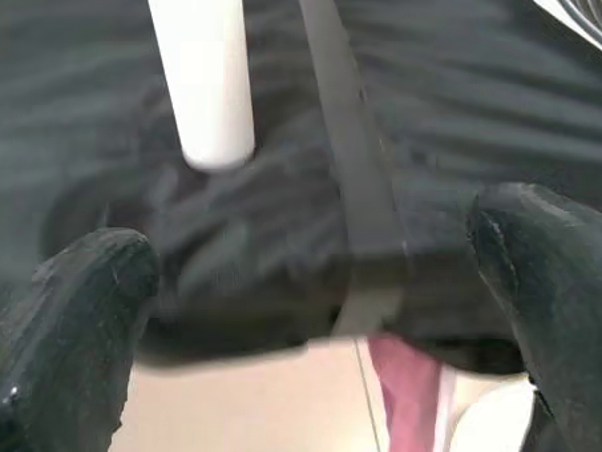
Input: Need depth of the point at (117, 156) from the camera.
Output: 163 mm
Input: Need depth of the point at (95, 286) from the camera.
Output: 77 mm
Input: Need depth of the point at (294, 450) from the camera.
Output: 836 mm
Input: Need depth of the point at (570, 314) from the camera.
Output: 73 mm
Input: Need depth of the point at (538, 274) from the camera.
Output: 80 mm
